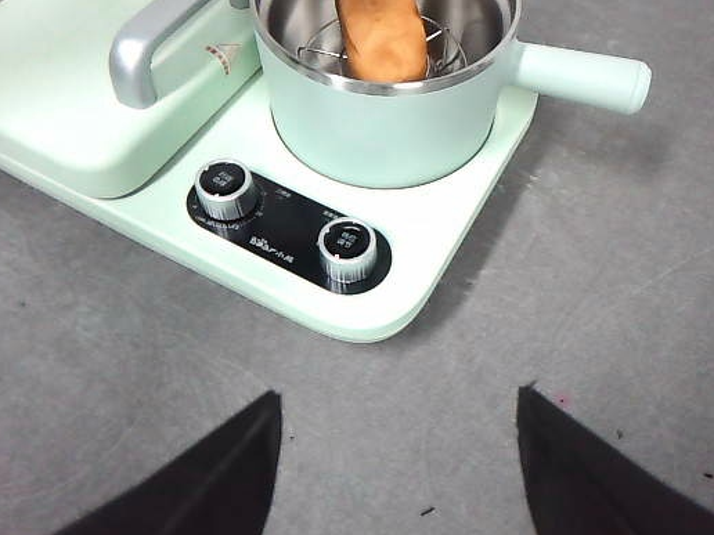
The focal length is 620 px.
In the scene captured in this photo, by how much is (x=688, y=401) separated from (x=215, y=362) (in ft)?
0.961

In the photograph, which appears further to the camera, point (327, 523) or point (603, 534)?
point (327, 523)

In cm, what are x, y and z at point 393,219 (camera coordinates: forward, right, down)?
(38.2, 2.3, -3.0)

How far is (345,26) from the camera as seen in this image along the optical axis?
370 mm

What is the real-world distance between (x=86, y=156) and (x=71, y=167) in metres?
0.012

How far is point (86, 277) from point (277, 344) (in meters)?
0.139

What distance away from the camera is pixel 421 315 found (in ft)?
1.341

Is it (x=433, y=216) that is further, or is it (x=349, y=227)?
(x=433, y=216)

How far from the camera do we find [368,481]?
35.5 centimetres

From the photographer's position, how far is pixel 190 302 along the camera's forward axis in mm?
417

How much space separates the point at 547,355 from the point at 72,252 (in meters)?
0.324

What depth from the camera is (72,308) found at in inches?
16.38

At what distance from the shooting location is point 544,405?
4.26 inches

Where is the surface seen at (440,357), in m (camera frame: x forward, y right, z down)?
(0.393, 0.053, 0.057)

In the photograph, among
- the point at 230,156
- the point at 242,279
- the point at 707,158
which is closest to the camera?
the point at 242,279

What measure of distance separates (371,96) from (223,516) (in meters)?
0.269

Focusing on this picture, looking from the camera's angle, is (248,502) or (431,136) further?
(431,136)

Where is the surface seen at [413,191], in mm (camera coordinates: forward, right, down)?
(392, 36, -48)

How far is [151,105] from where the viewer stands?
386 mm

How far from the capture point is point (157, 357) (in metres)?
0.397

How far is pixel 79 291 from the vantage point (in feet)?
1.387

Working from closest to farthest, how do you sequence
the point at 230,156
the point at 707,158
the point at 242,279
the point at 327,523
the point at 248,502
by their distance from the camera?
the point at 248,502 < the point at 327,523 < the point at 242,279 < the point at 230,156 < the point at 707,158

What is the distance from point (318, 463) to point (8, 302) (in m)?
0.229
